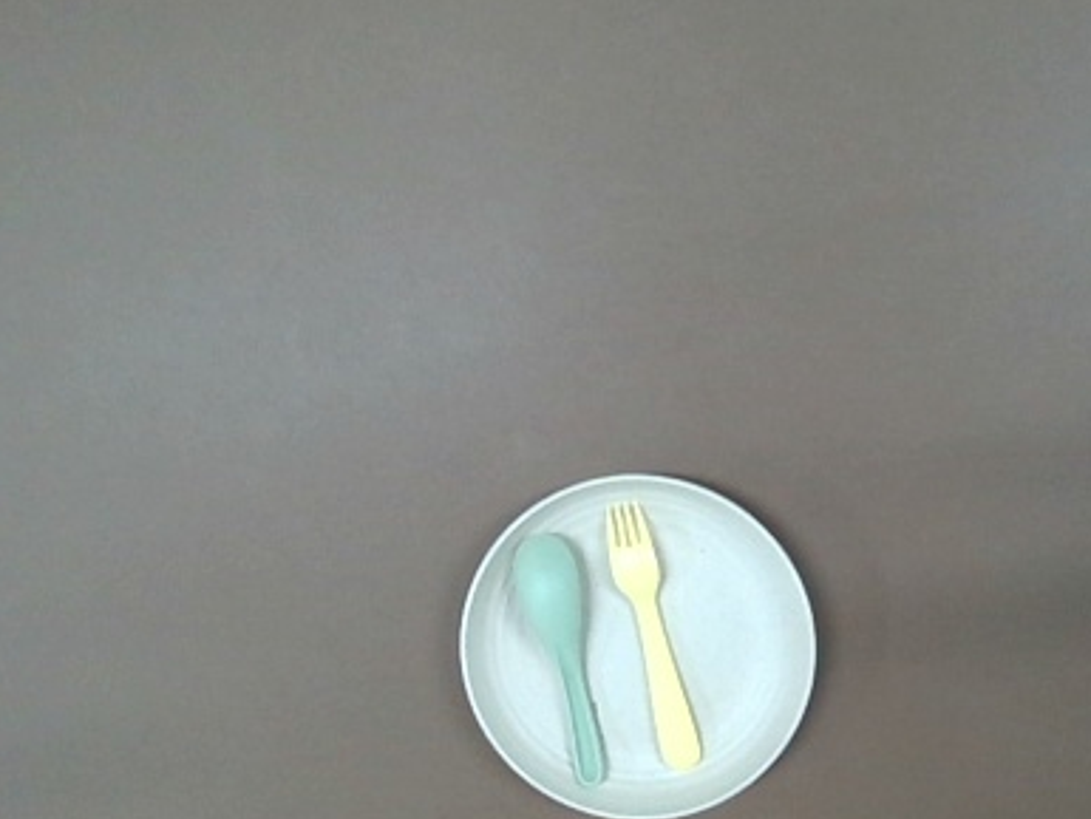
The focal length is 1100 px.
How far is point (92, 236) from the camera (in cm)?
61.5
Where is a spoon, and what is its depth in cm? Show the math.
Position in the image: (551, 593)
Endpoints: (540, 534), (581, 782)
Size in the image = √((581 − 540)² + (782 − 534)²) = 251 px
Physical size ≈ 14.9 cm
Depth = focal length × physical size / size in the image = 1100 × 14.9 / 251 = 65.3 cm
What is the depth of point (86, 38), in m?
0.60
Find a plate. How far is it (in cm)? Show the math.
Position in the image: (732, 593)
Endpoints: (513, 523), (762, 772)
Size in the image = √((762 − 513)² + (772 − 523)²) = 352 px
Physical size ≈ 20.2 cm
Depth = focal length × physical size / size in the image = 1100 × 20.2 / 352 = 63.1 cm
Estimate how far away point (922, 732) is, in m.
0.64
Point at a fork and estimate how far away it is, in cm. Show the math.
Position in the image: (633, 545)
Endpoints: (620, 506), (686, 770)
Size in the image = √((686 − 620)² + (770 − 506)²) = 272 px
Physical size ≈ 15.9 cm
Depth = focal length × physical size / size in the image = 1100 × 15.9 / 272 = 64.3 cm
